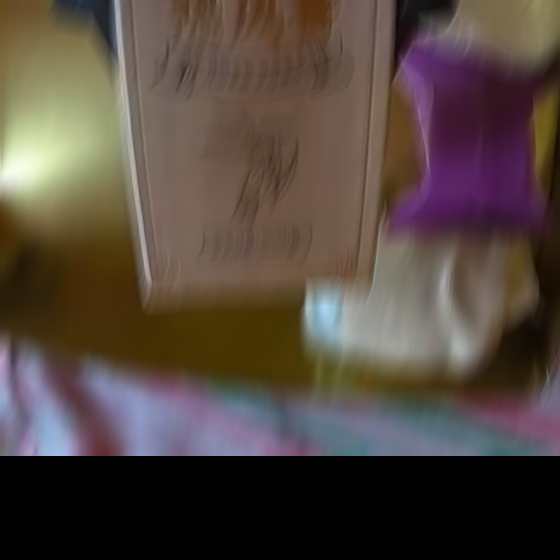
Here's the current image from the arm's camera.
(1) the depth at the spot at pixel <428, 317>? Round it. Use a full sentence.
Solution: From the lens, the spot at pixel <428, 317> is about 17 centimeters away.
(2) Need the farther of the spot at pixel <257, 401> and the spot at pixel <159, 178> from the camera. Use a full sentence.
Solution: Of the two, the spot at pixel <257, 401> and the spot at pixel <159, 178>, the farther is the spot at pixel <257, 401>.
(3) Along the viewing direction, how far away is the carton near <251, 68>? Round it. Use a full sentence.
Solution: The distance between the lens and the carton near <251, 68> is 9 centimeters.
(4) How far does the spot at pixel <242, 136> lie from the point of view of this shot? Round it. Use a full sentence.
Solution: Measured from the camera, the spot at pixel <242, 136> is 10 centimeters away.
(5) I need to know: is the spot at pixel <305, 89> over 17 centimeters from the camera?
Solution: no
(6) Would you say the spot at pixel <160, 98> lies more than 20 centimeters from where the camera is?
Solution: no
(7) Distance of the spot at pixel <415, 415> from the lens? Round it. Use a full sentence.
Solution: The distance between the lens and the spot at pixel <415, 415> is 25 centimeters.
